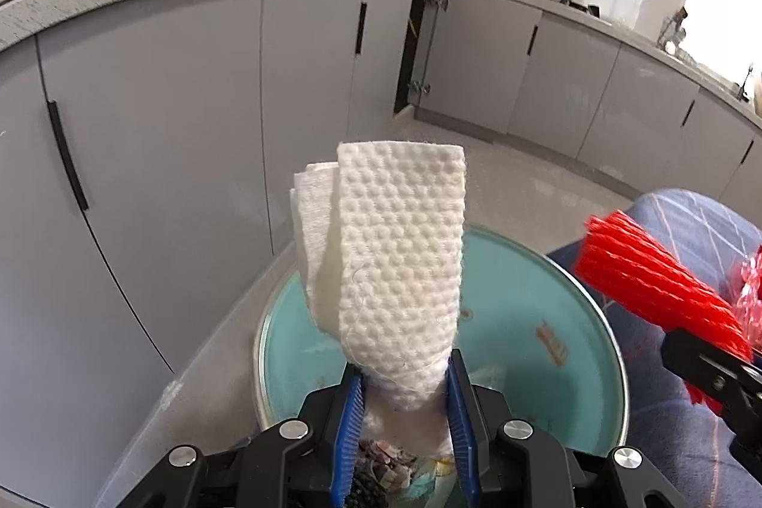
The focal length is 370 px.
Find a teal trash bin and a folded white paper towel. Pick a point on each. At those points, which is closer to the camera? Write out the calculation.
Teal trash bin: at (535, 296), depth: about 26.9 cm
Folded white paper towel: at (397, 260), depth: about 9.8 cm
Comparison: 9.8 < 26.9
Closer to the camera: folded white paper towel
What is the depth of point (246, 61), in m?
0.510
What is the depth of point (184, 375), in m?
0.671
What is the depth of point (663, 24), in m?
1.342
